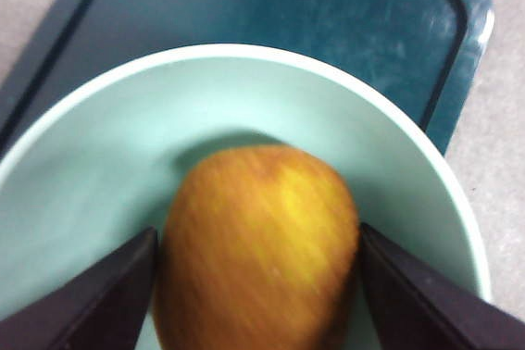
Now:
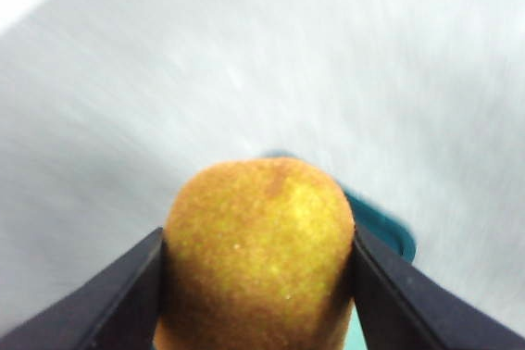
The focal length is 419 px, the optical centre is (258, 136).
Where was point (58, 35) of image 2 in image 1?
out of view
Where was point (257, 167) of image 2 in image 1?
moved
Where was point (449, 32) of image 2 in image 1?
out of view
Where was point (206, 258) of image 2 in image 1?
moved
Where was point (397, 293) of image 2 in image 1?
on the gripper
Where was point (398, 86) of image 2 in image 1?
out of view
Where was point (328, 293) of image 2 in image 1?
moved
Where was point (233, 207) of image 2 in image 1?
moved
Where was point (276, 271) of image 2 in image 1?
moved
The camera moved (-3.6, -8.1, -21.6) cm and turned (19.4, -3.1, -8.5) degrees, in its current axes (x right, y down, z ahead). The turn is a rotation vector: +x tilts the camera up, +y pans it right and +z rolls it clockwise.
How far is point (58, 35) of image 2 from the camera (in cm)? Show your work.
Same point in image 1: out of view, so can't triangulate
Estimated depth ≈ 51.3 cm
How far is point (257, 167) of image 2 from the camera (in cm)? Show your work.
Same point in image 1: it moved, so can't triangulate
Estimated depth ≈ 11.4 cm
